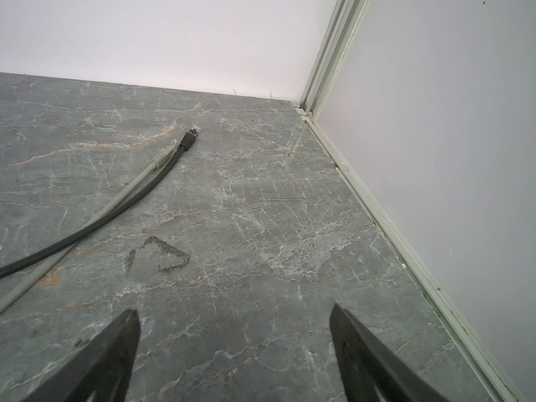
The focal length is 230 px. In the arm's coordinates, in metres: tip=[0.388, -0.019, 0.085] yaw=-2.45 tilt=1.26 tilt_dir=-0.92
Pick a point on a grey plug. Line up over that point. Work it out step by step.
Grey plug: at (165, 154)
Where the gripper would land: (216, 363)
Error right in the picture ≈ -0.068 m
Error up in the picture ≈ 0.176 m
Picture right, in the arm's axes = (cos(yaw), sin(yaw)) = (cos(-2.45), sin(-2.45)) = (-0.770, -0.638)
Picture up, in the arm's axes = (-sin(yaw), cos(yaw)) = (0.638, -0.770)
Move = error right × picture right + error up × picture up = -0.068 × (-0.770, -0.638) + 0.176 × (0.638, -0.770) = (0.165, -0.092) m
New position = tip + move = (0.388, -0.019) + (0.165, -0.092) = (0.553, -0.111) m
Length of the move = √(0.165² + (-0.092)²) = 0.189 m
Lined up before moving (within 0.02 m)? 0.189 ≥ 0.02, so no
